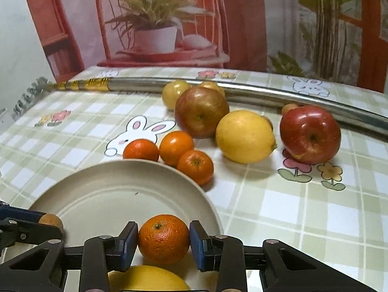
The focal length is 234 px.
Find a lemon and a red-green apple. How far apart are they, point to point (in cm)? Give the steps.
Lemon: at (245, 136), depth ≈ 21.9 cm
Red-green apple: at (201, 112), depth ≈ 26.2 cm
Gap across the image ≈ 5.1 cm
Depth gap = 26.2 - 21.9 = 4.3 cm
Distance = sqrt(gap across the image^2 + depth gap^2) = sqrt(5.1^2 + 4.3^2) = 6.7 cm
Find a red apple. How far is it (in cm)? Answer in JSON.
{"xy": [310, 135], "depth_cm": 20.1}
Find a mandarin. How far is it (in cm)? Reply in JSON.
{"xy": [163, 239], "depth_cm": 13.0}
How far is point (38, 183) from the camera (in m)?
0.29
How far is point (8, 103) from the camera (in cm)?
120.0
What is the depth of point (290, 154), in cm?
24.4
